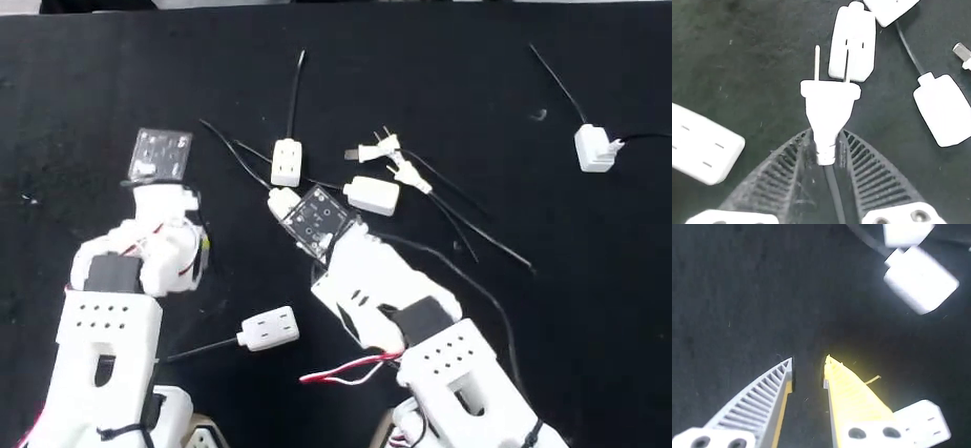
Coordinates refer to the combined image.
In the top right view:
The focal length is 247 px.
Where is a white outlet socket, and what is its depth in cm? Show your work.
Location: (851, 42)
Edge pixels: (832, 39), (875, 43)
Apparent size = sqrt((875 - 832)**2 + (43 - 39)**2) = 43 px
Actual size ~ 3.1 cm
Distance from the camera = focal length * actual size / apparent size = 247 * 3.1 / 43 = 17.8 cm
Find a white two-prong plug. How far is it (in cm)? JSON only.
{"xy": [829, 105], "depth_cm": 11.2}
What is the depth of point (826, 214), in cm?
16.8
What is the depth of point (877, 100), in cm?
19.2
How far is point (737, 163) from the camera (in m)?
0.163
